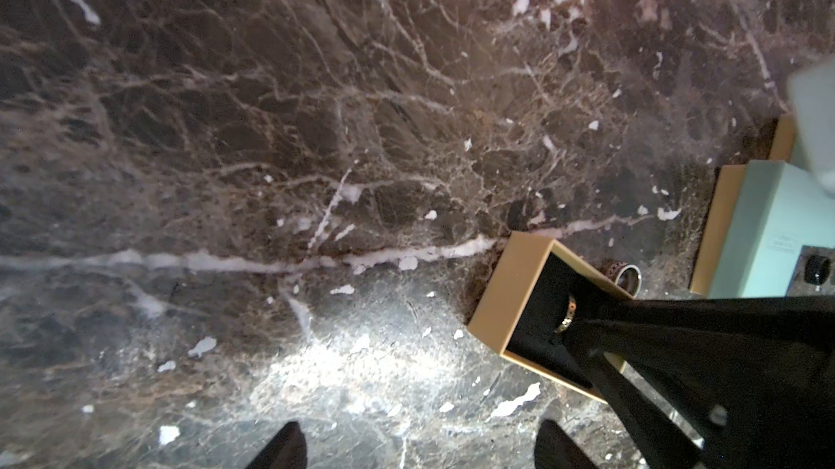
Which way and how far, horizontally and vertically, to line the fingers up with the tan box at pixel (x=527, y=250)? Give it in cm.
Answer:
Move 4.8 cm right and 2.0 cm up to align with the tan box at pixel (x=527, y=250).
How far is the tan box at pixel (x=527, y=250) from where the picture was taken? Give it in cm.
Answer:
Roughly 14.7 cm.
